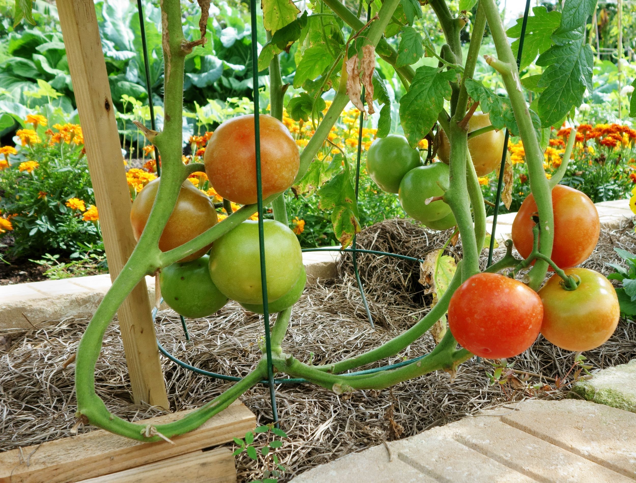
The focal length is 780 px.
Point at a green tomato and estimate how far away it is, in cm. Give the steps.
Location: (247, 262)
Opposite edges: (210, 273), (301, 251)
Size in the image = √((301 − 210)² + (273 − 251)²) = 94 px
Real size ≈ 7.1 cm
Distance from the camera = focal length × real size ÷ size in the image = 780 × 7.1 ÷ 94 = 58.9 cm
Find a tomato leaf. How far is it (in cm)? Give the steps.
Location: (341, 206)
Opposite edges: (334, 157), (348, 245)
Size in the image = √((348 − 334)² + (245 − 157)²) = 89 px
Real size ≈ 8.9 cm
Distance from the camera = focal length × real size ÷ size in the image = 780 × 8.9 ÷ 89 = 78.0 cm
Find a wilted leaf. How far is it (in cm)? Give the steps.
Location: (437, 283)
Opposite edges: (437, 250), (437, 343)
Size in the image = 343 − 250 = 93 px
Real size ≈ 8.8 cm
Distance from the camera = focal length × real size ÷ size in the image = 780 × 8.8 ÷ 93 = 73.8 cm
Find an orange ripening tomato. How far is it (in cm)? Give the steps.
Location: (243, 159)
Opposite edges: (206, 168), (298, 149)
Size in the image = √((298 − 206)² + (168 − 149)²) = 94 px
Real size ≈ 6.8 cm
Distance from the camera = focal length × real size ÷ size in the image = 780 × 6.8 ÷ 94 = 56.4 cm
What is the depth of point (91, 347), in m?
0.55
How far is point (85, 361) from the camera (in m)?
0.55
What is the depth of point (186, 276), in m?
0.62
